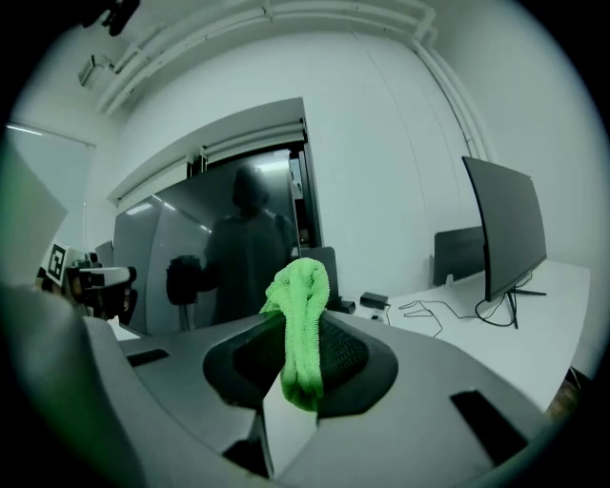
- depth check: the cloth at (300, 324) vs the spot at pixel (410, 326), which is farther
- The spot at pixel (410, 326), it's more distant.
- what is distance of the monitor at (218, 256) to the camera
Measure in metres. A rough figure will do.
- I'd say 0.23 metres.
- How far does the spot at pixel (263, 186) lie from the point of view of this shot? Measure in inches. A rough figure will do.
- The camera is 9 inches from the spot at pixel (263, 186).
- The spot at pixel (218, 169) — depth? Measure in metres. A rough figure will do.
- Depth: 0.23 metres.
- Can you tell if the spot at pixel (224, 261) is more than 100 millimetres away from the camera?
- yes
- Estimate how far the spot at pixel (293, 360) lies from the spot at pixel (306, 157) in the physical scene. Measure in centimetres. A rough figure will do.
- 98 centimetres
